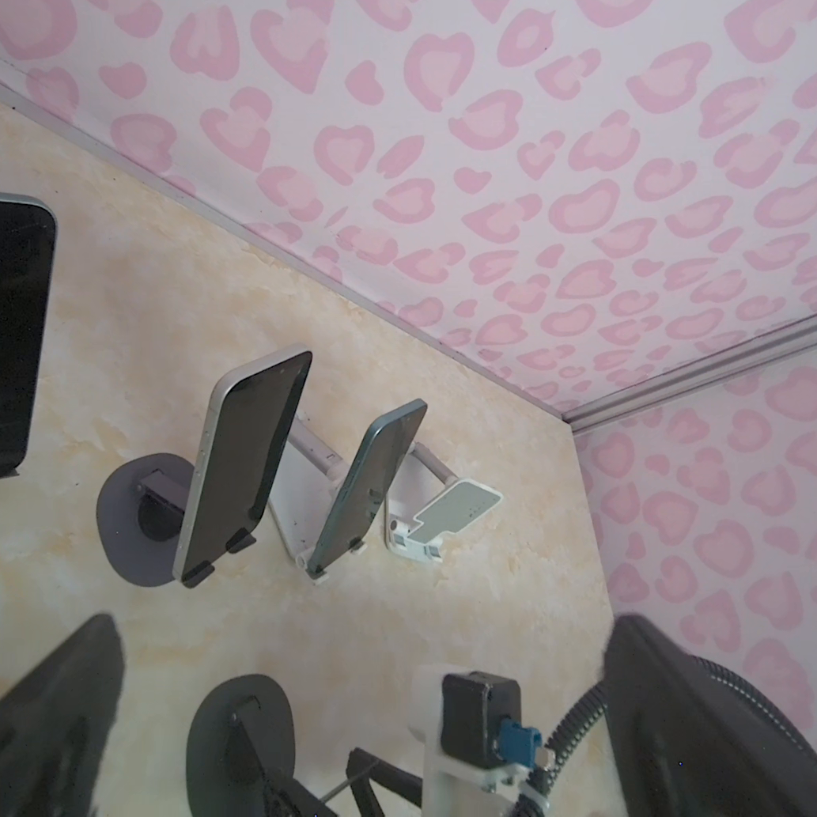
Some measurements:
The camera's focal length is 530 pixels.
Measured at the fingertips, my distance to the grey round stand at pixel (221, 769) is 0.334 meters.
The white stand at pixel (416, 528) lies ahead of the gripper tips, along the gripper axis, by 0.319 meters.
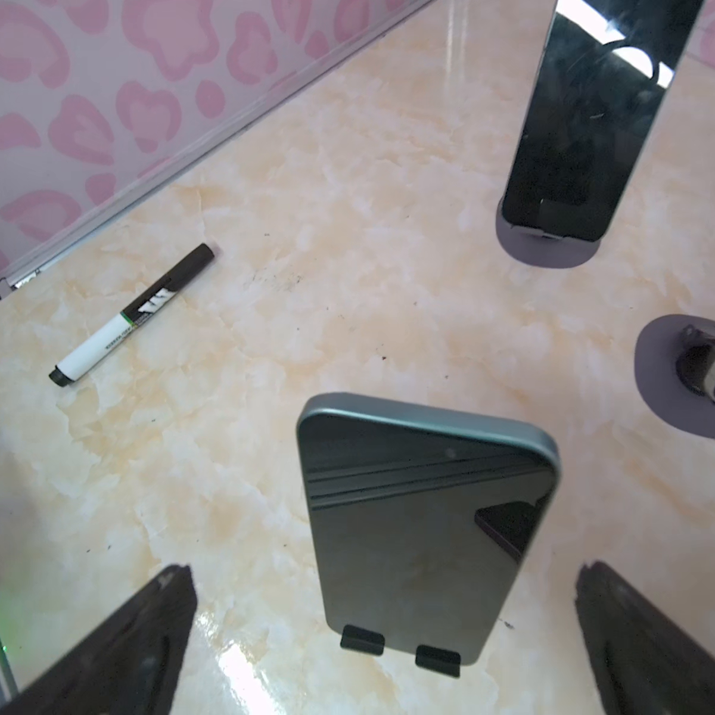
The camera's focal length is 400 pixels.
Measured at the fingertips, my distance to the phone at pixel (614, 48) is 0.274 meters.
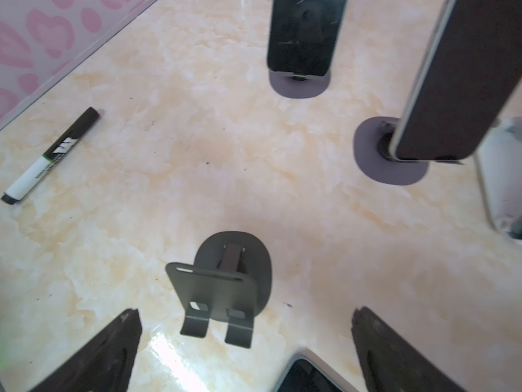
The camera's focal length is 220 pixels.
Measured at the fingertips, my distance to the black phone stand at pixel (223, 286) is 0.047 meters.
